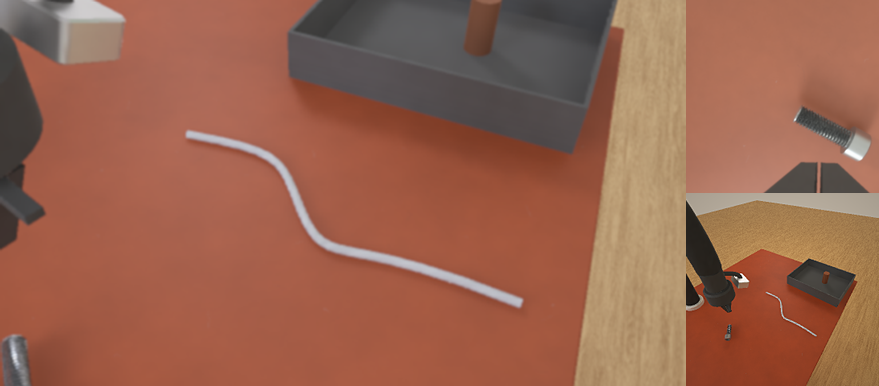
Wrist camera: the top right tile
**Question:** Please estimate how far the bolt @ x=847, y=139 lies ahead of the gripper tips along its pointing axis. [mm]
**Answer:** 96 millimetres

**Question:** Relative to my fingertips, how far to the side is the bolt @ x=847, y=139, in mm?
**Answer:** right 21 millimetres

